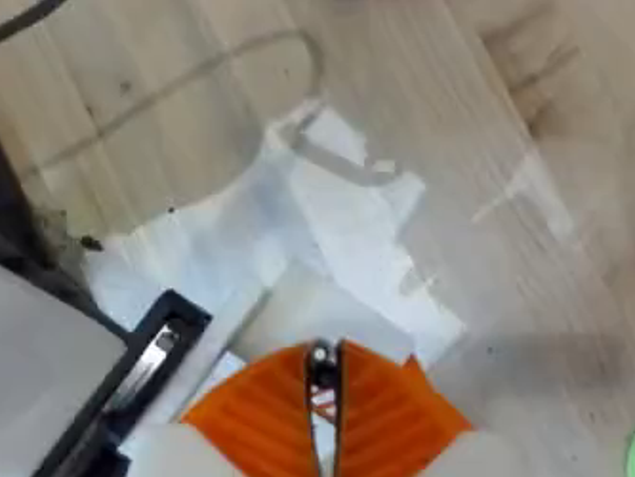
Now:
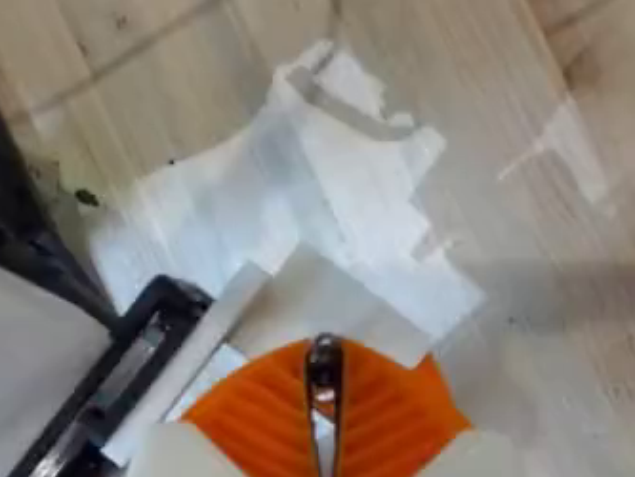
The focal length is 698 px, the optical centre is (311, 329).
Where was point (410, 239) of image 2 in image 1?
[395, 277]
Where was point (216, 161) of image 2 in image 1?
[213, 208]
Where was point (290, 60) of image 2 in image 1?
[280, 117]
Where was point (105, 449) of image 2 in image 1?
[121, 448]
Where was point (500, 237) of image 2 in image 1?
[477, 273]
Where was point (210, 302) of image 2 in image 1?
[218, 321]
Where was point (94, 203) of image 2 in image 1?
[98, 248]
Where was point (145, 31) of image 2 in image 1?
[146, 93]
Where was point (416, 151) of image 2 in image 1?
[398, 196]
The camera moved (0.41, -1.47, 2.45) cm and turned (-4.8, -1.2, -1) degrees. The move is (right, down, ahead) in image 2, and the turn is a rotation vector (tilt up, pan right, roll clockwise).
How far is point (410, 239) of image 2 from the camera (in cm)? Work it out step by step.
In image 1: (395, 277)
Lens distortion: small
With the camera's turn undone = (395, 277) rotated by (4.8, 1.2, 1) degrees = (412, 219)
Disparity in y = 219 - 239 = -20 px
Pixels from centre = 219 - 329 = -110 px
Depth = (focal length · move down - pixels from centre · move ahead) / disparity = (698 · (-1.47) - (-110) · 2.45) / (-20) = (-1026.06 - (-269.5)) / (-20) = -756.56 / (-20) = 37.8 cm
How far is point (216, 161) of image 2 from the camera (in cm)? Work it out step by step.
In image 1: (213, 208)
Lens distortion: small
With the camera's turn undone = (213, 208) rotated by (4.8, 1.2, 1) degrees = (229, 146)
Disparity in y = 146 - 161 = -15 px
Pixels from centre = 146 - 329 = -183 px
Depth = (focal length · move down - pixels from centre · move ahead) / disparity = (698 · (-1.47) - (-183) · 2.45) / (-15) = (-1026.06 - (-448.35)) / (-15) = -577.71 / (-15) = 38.5 cm
